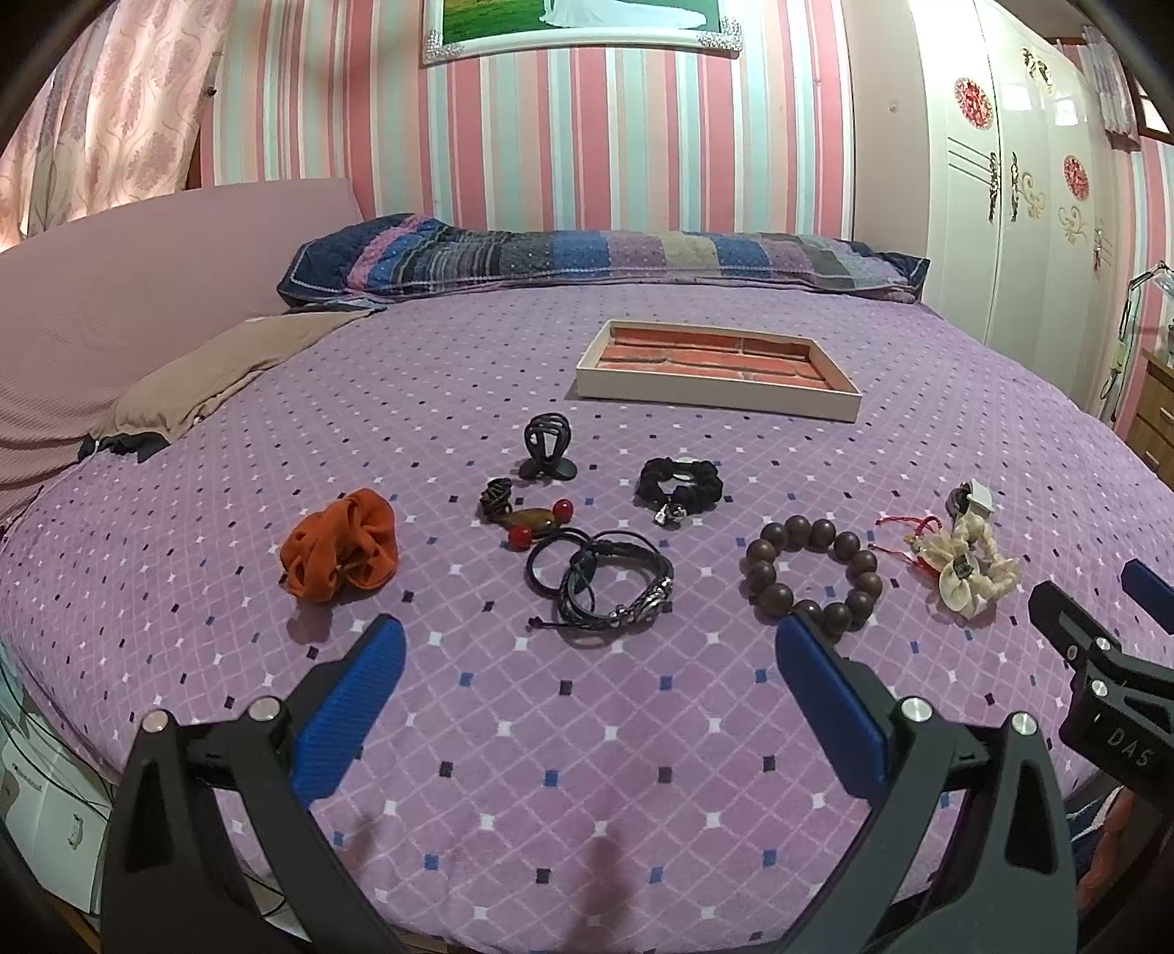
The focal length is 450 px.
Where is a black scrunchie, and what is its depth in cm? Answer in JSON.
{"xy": [703, 492], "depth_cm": 32.2}
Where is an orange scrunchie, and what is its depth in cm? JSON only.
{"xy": [340, 544], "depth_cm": 23.2}
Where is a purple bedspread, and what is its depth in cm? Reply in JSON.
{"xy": [646, 793], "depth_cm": 17.1}
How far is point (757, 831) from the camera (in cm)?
14.9
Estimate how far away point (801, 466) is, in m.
0.370
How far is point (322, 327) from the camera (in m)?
0.933
